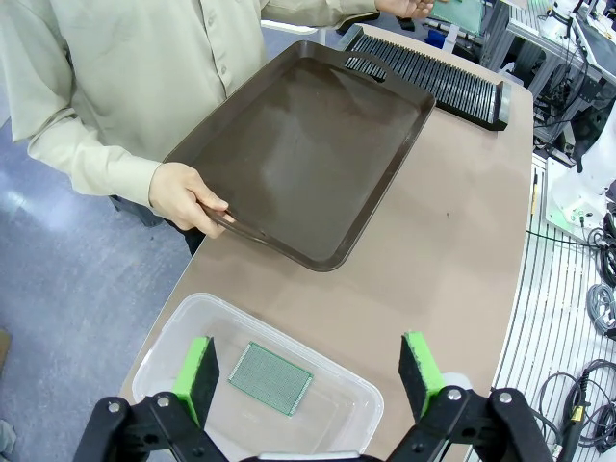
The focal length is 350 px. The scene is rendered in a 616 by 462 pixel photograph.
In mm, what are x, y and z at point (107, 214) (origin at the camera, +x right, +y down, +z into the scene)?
(-1054, -113, 1616)

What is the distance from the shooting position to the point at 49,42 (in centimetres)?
32.9

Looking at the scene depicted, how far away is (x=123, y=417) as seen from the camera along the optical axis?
0.089 m

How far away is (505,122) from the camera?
28.30 inches

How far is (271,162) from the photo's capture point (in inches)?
20.83

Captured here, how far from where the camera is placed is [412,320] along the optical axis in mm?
576

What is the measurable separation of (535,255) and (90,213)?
1.959 m

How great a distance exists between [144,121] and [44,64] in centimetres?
19.7

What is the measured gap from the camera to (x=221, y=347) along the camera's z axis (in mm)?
551

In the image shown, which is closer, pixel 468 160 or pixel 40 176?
pixel 468 160

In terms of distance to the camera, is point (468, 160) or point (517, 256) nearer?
point (517, 256)

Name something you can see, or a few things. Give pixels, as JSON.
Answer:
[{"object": "clear box", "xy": [162, 337]}]

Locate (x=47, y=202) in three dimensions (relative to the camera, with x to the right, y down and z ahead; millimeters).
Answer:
(-1540, -196, 1645)

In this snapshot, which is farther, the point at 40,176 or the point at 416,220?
the point at 40,176

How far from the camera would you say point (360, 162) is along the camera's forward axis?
0.530m

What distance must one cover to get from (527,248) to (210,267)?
761mm

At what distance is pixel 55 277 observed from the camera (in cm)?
146.5

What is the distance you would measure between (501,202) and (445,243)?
18.8 cm
